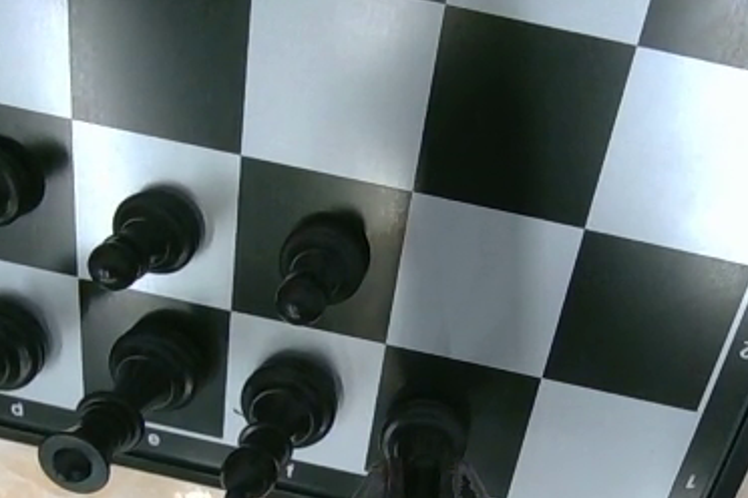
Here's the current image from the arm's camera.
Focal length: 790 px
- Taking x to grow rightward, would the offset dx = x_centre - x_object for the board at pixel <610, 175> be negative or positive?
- negative
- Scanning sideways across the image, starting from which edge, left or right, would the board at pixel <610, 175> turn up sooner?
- right
